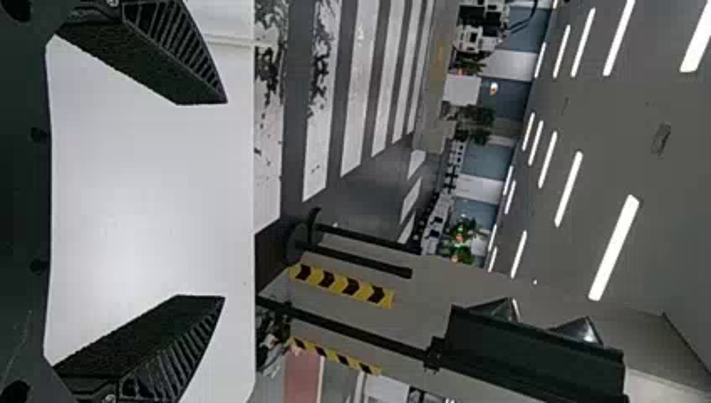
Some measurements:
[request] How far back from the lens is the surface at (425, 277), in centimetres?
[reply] 286.0 centimetres.
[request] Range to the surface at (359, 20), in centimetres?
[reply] Roughly 296.3 centimetres from the viewpoint.
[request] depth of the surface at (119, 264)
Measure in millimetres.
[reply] It's about 432 millimetres away.
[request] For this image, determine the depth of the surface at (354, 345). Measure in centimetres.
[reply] It's about 273.8 centimetres away.
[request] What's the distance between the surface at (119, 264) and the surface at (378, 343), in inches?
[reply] Around 57.1 inches.
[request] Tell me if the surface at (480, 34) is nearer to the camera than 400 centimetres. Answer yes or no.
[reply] no
